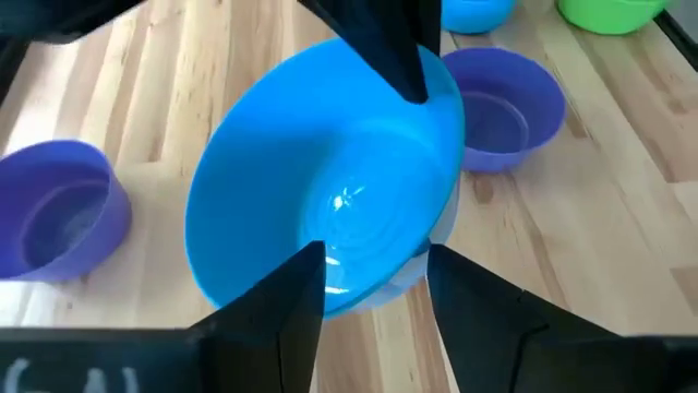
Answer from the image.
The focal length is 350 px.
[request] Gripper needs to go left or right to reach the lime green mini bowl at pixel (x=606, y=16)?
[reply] right
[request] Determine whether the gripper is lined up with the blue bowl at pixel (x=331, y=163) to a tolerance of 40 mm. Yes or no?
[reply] Yes.
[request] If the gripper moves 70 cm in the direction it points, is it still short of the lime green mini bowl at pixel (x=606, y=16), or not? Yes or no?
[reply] No.
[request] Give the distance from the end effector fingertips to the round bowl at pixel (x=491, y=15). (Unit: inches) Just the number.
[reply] 14.4
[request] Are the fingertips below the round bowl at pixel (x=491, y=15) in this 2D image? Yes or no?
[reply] Yes.
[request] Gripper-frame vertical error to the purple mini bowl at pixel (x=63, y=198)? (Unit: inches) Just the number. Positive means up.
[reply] -2.1
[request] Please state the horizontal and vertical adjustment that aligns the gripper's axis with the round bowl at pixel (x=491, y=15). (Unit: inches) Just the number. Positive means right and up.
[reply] (5.4, 4.4)
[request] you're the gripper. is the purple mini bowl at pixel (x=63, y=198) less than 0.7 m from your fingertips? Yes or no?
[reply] Yes.
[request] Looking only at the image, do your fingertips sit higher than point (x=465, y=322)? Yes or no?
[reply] Yes.
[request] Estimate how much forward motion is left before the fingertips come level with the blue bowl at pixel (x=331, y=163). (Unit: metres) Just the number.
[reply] 0.076
